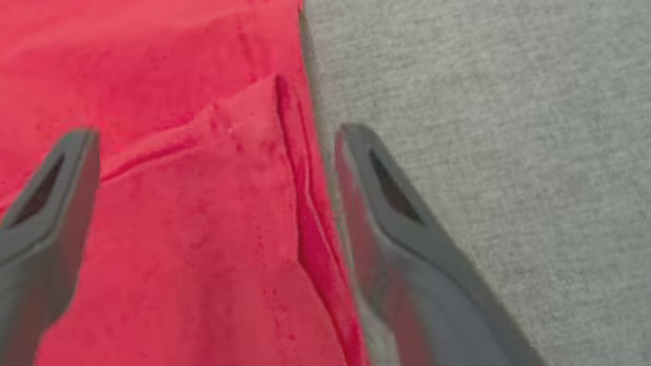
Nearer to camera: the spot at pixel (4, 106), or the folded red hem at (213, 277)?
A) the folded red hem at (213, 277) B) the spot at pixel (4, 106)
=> A) the folded red hem at (213, 277)
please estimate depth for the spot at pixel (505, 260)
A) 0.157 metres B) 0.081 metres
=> A) 0.157 metres
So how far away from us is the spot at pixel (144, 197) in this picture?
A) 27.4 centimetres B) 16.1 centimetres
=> B) 16.1 centimetres
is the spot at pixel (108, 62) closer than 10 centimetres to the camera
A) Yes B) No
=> B) No
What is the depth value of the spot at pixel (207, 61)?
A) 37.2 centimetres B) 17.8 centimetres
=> B) 17.8 centimetres
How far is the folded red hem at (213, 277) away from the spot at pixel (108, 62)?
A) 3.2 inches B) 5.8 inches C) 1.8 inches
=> A) 3.2 inches
